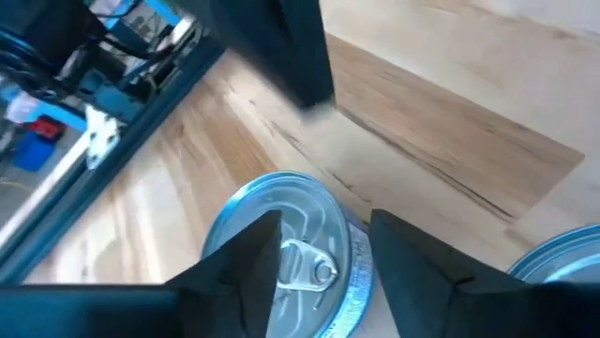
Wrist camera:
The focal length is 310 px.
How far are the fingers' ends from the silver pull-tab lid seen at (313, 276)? The silver pull-tab lid seen at (313, 276) is 28 millimetres away.
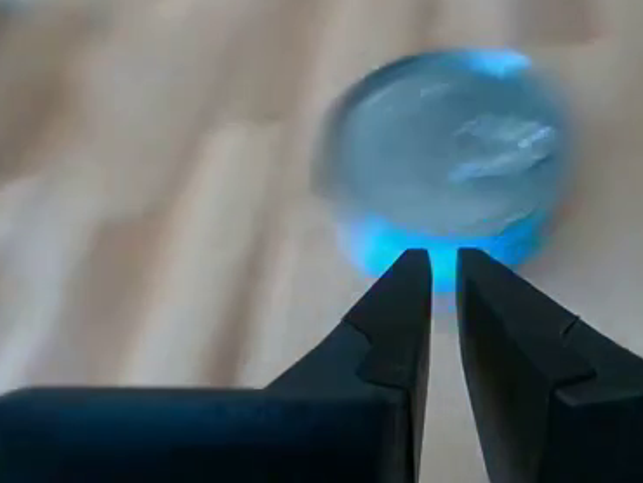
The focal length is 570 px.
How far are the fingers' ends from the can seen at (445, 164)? The can seen at (445, 164) is 84 millimetres away.
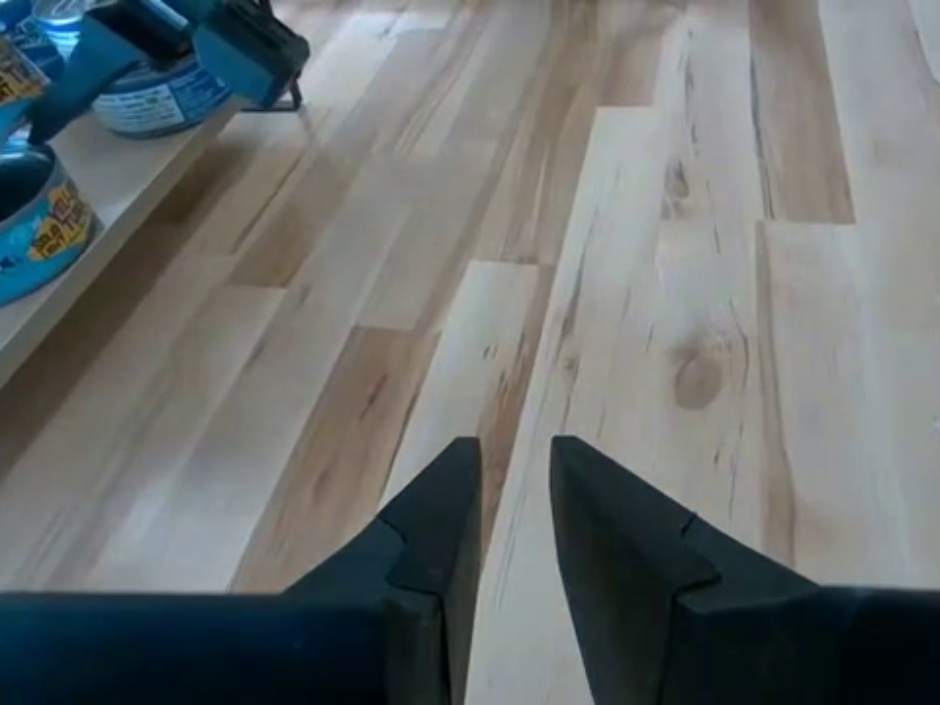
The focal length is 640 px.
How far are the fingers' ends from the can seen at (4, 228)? The can seen at (4, 228) is 259 millimetres away.
